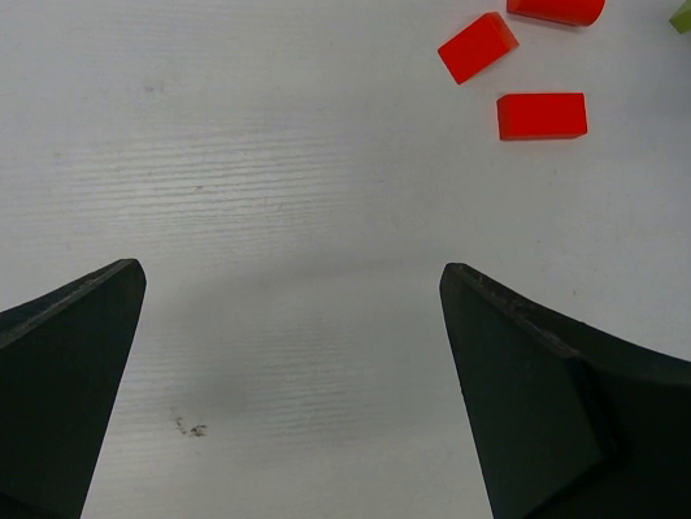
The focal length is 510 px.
1. I need the length of the small red block located at (x=487, y=38). (Unit: centimetres) Roughly is fine.
4 cm
2. Does the small red block located at (x=487, y=38) surpass 3.5 cm in width? (yes/no)
no
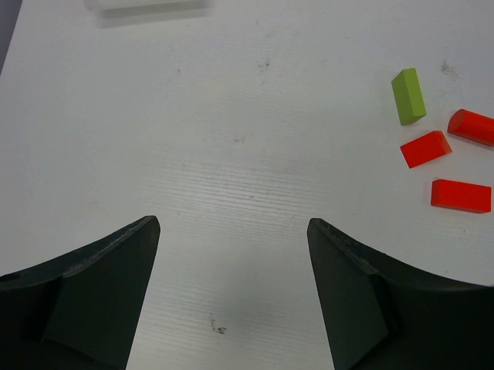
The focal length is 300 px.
3. Does the red block located at (x=431, y=146) surpass 1.4 cm in width? (yes/no)
yes
